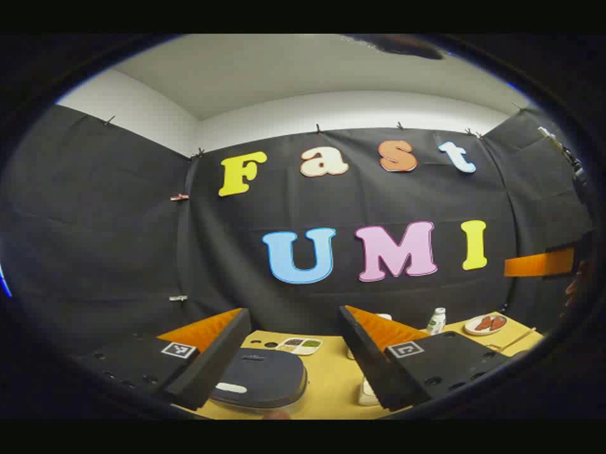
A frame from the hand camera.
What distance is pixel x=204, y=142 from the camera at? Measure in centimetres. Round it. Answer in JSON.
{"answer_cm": 131}

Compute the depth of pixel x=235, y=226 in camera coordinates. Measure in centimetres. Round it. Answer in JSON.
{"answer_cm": 98}

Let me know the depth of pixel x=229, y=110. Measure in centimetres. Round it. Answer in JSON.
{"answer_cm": 127}

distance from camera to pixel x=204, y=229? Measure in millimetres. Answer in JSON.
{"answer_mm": 989}

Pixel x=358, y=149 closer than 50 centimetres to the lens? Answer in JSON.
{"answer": false}

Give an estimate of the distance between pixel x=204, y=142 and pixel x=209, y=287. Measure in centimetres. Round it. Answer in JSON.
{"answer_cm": 121}

